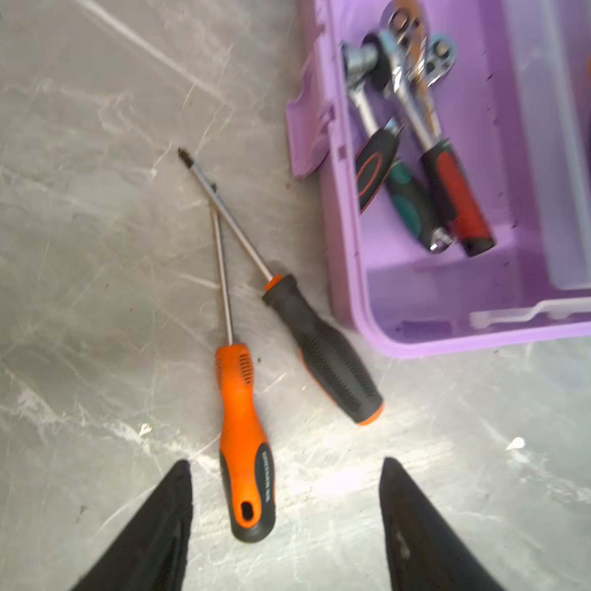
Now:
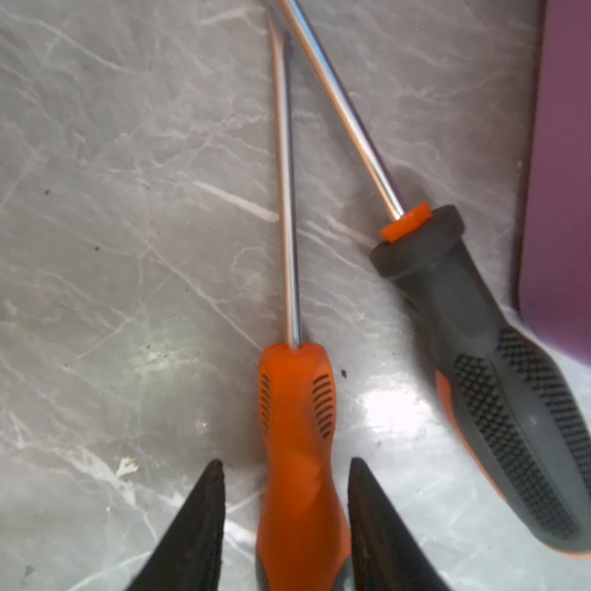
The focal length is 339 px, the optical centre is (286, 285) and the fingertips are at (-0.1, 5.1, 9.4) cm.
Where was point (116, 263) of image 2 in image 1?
[141, 316]
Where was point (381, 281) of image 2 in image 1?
[270, 311]
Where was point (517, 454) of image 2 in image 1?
[329, 375]
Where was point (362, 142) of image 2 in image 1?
[251, 250]
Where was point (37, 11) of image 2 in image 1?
[106, 208]
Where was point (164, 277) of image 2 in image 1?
[165, 321]
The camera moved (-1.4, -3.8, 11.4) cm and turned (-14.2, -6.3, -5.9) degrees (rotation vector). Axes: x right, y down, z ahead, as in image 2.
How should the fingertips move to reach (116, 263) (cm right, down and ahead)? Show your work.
In image 1: (141, 316)
Lens distortion: small
With the camera's turn undone = (141, 316) rotated by (14.2, 6.3, 5.9) degrees = (184, 219)
Shift in x = 184 - 116 = 68 px
Pixels from centre = 184 - 286 = -102 px
Depth = (focal length * move right - pixels from centre * move ahead) / shift = (339 * (-1.4) - (-102) * 11.4) / 68 = (-474.6 - (-1162.8)) / 68 = 688.2 / 68 = 10.1 cm
Right of the camera = (x - centre x) * depth / focal length = (116 - 286) * 10.1 / 339 = -5.1 cm
Down from the camera = (y - centre y) * depth / focal length = (263 - 285) * 10.1 / 339 = -0.7 cm
From the fingertips = (right, down, depth) - fingertips = (-5.1, -0.7, 10.1) - (-0.1, 5.1, 9.4) = (-5.0, -5.8, 0.7) cm
Between the fingers? no
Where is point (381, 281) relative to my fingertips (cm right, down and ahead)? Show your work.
In image 1: (270, 311)
Lens distortion: small
With the camera's turn undone = (270, 311) rotated by (14.2, 6.3, 5.9) degrees = (309, 227)
Shift in x = 309 - 381 = -72 px
Pixels from centre = 309 - 286 = 23 px
Depth = (focal length * move right - pixels from centre * move ahead) / shift = (339 * (-1.4) - 23 * 11.4) / (-72) = (-474.6 - 262.2) / (-72) = -736.8 / (-72) = 10.2 cm
Right of the camera = (x - centre x) * depth / focal length = (381 - 286) * 10.2 / 339 = 2.9 cm
Down from the camera = (y - centre y) * depth / focal length = (281 - 285) * 10.2 / 339 = -0.1 cm
From the fingertips = (right, down, depth) - fingertips = (2.9, -0.1, 10.2) - (-0.1, 5.1, 9.4) = (3.0, -5.2, 0.8) cm
Between the fingers? no
